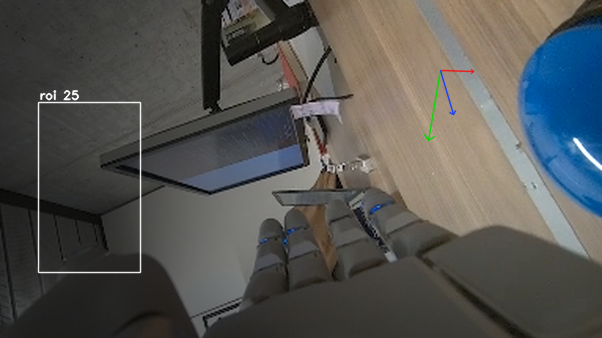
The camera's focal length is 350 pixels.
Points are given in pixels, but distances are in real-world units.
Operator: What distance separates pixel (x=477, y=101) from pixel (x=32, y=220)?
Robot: 2.15 m
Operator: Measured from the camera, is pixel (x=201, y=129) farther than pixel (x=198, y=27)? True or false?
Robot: False
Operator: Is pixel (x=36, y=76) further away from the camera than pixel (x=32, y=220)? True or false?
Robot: False
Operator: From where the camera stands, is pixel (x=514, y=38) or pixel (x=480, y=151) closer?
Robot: Pixel (x=514, y=38)
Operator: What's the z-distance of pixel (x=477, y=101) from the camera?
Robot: 0.27 m
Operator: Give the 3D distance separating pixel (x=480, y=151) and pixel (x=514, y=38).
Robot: 0.09 m
